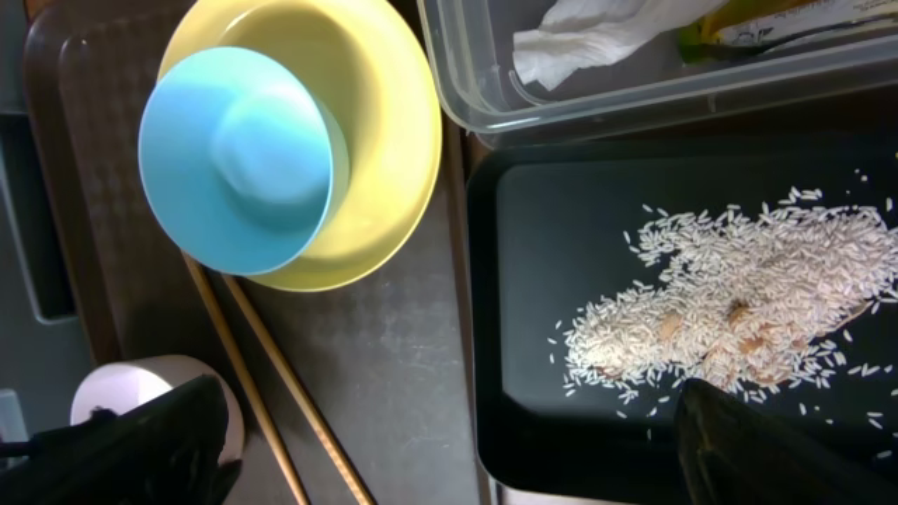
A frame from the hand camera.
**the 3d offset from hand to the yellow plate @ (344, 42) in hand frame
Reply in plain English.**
Estimate: 2.4 inches to the left, 2.8 inches up and 8.5 inches forward.

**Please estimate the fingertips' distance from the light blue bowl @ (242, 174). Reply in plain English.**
10.0 inches, roughly.

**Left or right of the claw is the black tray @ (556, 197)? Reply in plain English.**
I'd say right.

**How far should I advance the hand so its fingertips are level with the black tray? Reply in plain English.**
6.7 inches or so.

